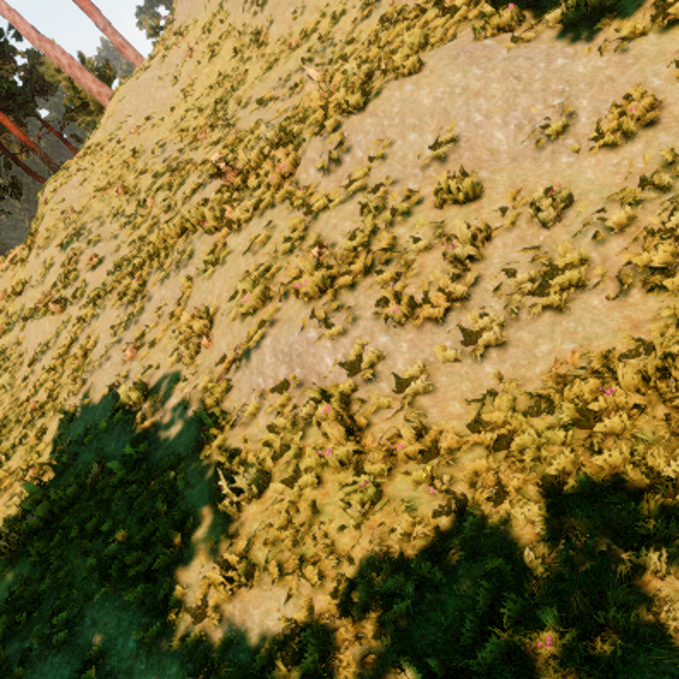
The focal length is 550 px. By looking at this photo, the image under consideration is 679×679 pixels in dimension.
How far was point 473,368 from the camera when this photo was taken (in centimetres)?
665

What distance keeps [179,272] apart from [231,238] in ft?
5.10

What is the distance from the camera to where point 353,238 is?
8810mm

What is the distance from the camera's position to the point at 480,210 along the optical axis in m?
8.01

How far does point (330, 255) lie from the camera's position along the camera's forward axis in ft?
29.2

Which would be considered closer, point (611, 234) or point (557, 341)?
point (557, 341)

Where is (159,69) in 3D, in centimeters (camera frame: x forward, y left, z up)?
(2165, 699, 1012)

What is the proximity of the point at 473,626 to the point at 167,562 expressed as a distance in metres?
3.72

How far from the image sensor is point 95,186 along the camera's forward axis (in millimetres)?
19094

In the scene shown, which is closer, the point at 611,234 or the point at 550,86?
the point at 611,234

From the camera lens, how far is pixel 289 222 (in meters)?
9.89

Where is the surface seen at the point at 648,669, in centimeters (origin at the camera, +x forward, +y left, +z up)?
(393, -218, -236)

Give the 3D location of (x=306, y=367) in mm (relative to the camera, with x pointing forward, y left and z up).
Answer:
(7777, 494, -422)

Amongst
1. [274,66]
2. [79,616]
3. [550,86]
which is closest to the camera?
[79,616]

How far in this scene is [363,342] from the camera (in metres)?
7.46

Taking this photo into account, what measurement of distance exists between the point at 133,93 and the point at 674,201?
20.4 metres

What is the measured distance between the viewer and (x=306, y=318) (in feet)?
26.7

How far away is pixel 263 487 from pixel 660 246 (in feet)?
16.7

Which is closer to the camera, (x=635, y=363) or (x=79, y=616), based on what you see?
(x=635, y=363)

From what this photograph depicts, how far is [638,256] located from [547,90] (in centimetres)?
332

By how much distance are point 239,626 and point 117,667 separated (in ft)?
5.66

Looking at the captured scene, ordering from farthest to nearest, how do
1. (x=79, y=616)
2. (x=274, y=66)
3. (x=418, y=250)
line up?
(x=274, y=66) → (x=418, y=250) → (x=79, y=616)

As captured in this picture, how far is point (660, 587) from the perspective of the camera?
4226 mm
